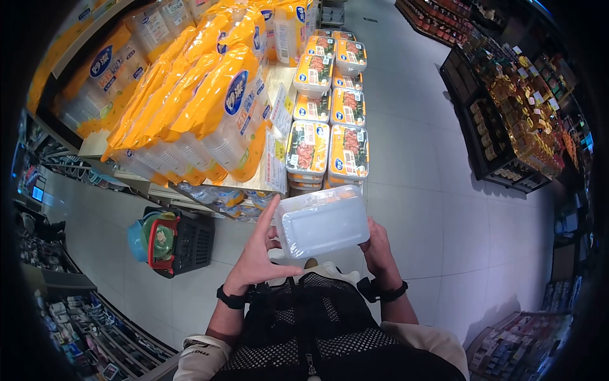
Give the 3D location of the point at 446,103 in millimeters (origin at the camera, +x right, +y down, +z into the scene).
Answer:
(1804, -1128, 1903)

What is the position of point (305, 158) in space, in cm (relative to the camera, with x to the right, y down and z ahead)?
(-1.0, -8.9, 54.8)

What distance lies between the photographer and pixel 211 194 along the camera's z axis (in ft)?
2.338

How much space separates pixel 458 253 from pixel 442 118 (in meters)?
1.547

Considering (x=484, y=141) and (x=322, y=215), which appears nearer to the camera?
(x=322, y=215)

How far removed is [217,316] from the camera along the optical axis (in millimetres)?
297

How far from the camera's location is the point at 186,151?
1.236 ft

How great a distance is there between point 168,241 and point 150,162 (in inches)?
24.38

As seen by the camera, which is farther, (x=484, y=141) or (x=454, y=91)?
(x=454, y=91)

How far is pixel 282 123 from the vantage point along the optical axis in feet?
1.749

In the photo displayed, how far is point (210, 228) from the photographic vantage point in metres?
1.266

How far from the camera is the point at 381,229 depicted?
367 millimetres

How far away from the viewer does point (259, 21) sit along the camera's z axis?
0.437 meters

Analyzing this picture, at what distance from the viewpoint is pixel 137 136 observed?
276 mm

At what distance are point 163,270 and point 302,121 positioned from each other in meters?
1.019

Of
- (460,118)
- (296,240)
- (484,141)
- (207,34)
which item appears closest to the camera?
(296,240)

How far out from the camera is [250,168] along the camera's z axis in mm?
500

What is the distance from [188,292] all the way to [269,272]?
1431mm

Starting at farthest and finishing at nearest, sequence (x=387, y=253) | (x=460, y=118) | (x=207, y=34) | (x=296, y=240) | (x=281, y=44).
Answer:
1. (x=460, y=118)
2. (x=281, y=44)
3. (x=207, y=34)
4. (x=387, y=253)
5. (x=296, y=240)

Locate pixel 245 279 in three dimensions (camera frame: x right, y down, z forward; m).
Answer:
(-0.107, 0.151, 0.293)

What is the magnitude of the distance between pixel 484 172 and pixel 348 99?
2.055 meters

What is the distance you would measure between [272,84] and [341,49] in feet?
0.987

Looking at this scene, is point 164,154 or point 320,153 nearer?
point 164,154
